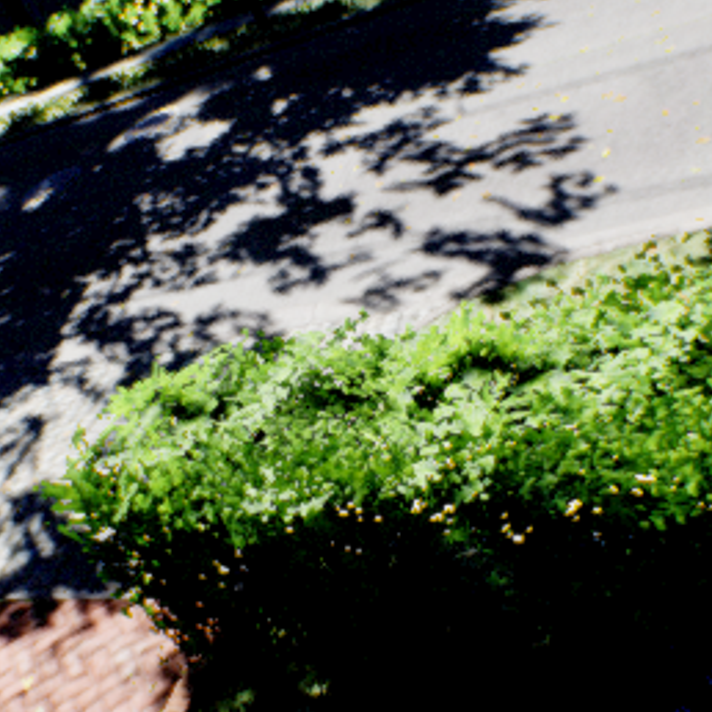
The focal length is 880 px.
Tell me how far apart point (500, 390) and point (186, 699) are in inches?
116

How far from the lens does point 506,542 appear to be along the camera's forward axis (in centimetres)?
436

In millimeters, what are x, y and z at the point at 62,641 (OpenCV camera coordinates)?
(-2247, 2189, 6665)

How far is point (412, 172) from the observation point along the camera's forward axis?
10.5 meters

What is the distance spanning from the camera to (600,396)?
4014mm

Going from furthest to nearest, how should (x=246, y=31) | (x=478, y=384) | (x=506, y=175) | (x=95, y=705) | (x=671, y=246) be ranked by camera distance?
(x=246, y=31)
(x=506, y=175)
(x=671, y=246)
(x=95, y=705)
(x=478, y=384)

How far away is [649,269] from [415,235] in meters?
2.81

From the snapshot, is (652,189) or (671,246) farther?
(652,189)

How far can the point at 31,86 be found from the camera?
2355 centimetres

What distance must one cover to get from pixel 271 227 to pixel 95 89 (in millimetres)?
11587

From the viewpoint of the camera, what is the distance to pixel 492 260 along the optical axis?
8.31 metres

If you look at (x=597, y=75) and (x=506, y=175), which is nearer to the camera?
(x=506, y=175)

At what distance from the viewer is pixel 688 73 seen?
9.64 meters

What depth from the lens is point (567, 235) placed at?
816 cm

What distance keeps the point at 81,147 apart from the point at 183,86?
237 cm

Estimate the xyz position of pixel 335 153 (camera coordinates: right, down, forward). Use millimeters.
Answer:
(-273, -2699, 11897)

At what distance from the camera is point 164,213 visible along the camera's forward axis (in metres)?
12.8

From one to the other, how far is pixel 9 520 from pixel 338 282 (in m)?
3.95

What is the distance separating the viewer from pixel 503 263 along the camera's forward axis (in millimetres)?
8204

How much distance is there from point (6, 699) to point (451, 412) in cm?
426

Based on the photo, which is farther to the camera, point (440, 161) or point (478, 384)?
point (440, 161)

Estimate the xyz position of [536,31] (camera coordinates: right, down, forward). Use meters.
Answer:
(2.49, -4.45, 12.34)

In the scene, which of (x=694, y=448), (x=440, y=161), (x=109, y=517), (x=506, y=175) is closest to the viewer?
(x=694, y=448)
